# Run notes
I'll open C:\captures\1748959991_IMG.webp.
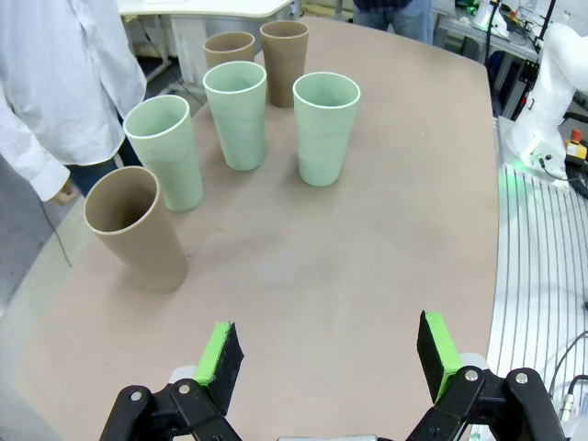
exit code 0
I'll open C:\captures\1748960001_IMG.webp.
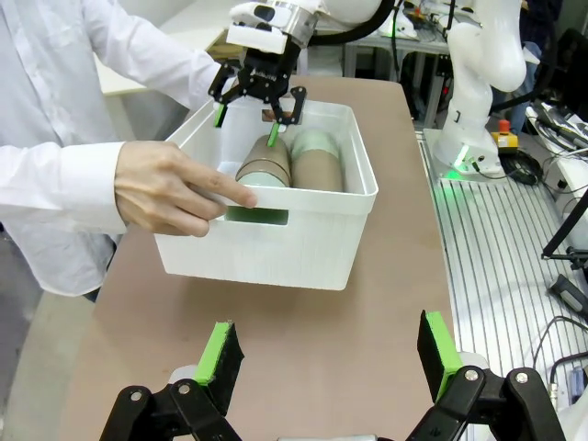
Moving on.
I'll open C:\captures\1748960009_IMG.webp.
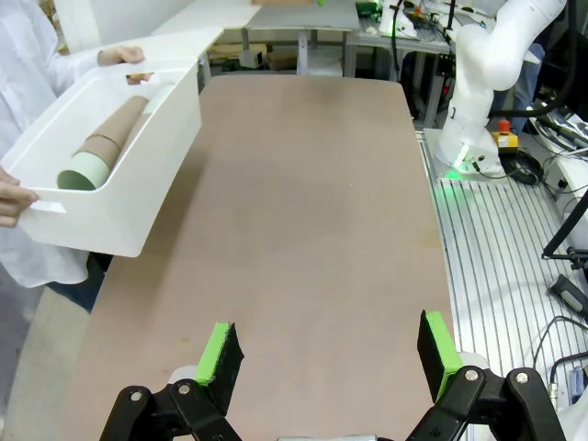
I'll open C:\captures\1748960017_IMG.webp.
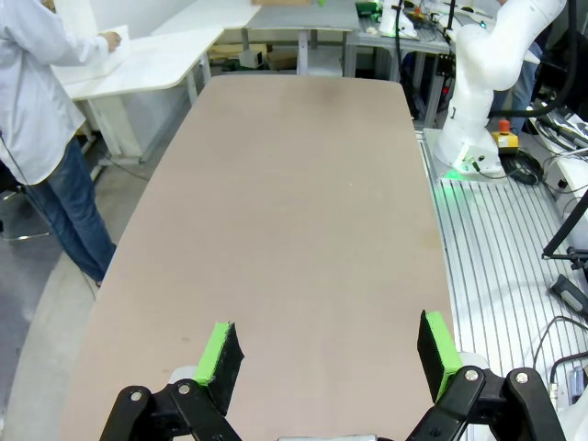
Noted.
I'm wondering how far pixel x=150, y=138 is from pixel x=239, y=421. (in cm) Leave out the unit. 224.1
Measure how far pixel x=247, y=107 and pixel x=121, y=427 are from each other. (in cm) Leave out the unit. 87.9
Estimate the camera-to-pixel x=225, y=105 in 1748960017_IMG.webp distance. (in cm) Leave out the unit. 87.1
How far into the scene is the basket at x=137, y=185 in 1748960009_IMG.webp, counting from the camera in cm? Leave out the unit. 39.5
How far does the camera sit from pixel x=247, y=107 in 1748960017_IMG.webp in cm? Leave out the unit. 86.0
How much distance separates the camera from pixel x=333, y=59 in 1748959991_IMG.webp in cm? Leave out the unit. 76.8
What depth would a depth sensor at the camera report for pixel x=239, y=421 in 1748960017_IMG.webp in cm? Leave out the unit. 39.5
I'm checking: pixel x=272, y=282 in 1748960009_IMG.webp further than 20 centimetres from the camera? yes
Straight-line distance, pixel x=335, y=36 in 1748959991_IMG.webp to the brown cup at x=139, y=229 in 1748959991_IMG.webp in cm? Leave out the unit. 82.1
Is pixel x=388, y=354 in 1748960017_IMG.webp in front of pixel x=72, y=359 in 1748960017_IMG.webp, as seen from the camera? yes
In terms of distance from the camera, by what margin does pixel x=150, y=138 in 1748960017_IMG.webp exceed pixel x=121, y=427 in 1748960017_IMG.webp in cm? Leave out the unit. 213.0
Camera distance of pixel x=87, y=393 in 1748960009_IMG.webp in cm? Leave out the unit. 40.4
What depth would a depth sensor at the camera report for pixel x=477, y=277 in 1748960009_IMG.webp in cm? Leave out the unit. 68.1
